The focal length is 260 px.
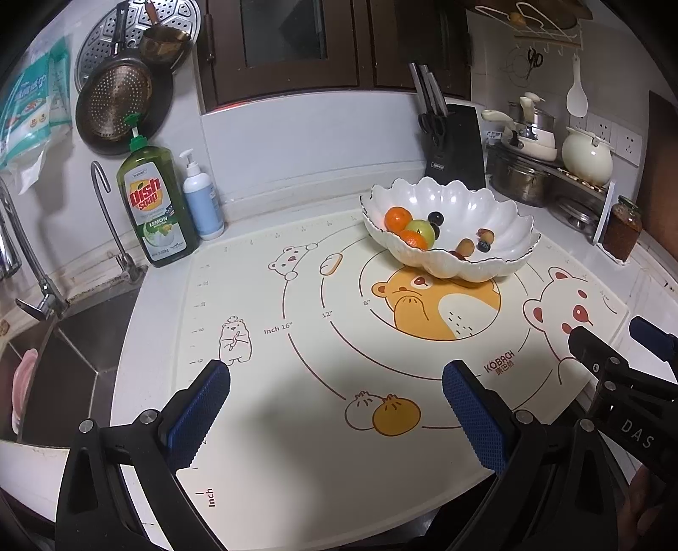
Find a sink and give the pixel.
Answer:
(63, 364)

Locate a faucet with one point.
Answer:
[37,271]

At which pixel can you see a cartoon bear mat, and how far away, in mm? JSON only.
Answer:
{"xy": [296, 424], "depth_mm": 207}

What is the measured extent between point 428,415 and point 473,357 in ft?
0.279

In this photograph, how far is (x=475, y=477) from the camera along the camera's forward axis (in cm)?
14.9

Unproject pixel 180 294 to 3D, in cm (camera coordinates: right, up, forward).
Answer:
(-24.5, -1.1, 35.9)

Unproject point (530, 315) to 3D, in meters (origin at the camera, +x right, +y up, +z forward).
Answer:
(0.255, -0.036, 0.272)

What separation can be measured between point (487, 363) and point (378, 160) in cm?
53.4

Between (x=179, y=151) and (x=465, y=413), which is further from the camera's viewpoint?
(x=179, y=151)

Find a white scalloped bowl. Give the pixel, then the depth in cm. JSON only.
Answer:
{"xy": [470, 201], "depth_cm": 44.0}

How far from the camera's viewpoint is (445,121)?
450mm

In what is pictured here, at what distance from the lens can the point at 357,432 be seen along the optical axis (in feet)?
0.647

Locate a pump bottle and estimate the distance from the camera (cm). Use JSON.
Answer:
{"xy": [201, 199], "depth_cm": 42.7}

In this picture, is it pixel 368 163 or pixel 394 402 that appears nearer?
pixel 394 402

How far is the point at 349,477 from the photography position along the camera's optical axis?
0.547ft

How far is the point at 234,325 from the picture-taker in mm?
303

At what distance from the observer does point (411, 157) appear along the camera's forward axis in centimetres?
60.9

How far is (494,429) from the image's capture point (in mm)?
61

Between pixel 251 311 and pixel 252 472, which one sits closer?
pixel 252 472

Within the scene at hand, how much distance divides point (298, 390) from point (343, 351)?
0.205 ft

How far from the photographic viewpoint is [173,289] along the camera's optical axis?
1.215 feet

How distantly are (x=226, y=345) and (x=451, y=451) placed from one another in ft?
0.847
